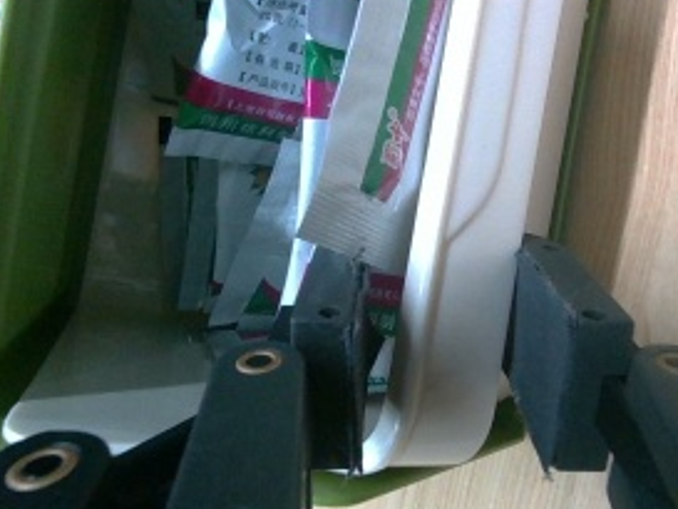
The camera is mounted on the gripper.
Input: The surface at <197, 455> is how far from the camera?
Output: ~6 cm.
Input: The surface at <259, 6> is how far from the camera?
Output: ~12 cm.
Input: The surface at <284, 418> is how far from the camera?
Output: ~6 cm.
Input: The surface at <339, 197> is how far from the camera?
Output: ~8 cm.
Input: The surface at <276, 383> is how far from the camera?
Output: ~7 cm.
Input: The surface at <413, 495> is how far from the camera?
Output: ~19 cm.
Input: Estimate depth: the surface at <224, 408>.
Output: ~6 cm.
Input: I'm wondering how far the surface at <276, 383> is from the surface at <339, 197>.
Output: ~3 cm.
